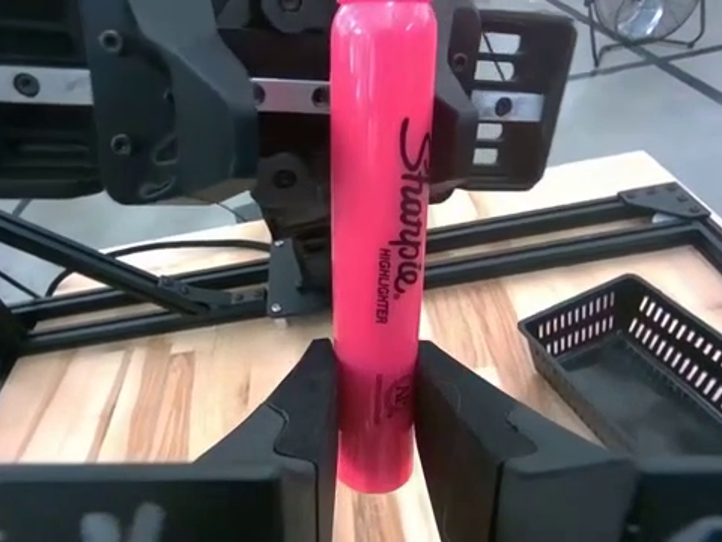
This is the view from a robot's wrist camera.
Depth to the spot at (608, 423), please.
13.6 inches
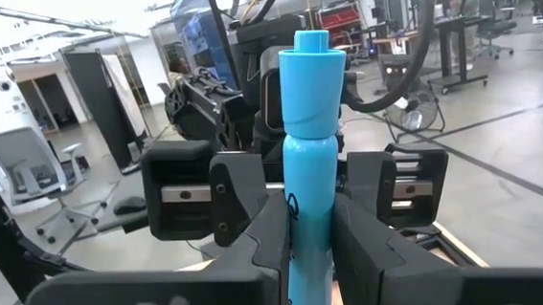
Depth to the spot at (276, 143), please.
8.4 inches
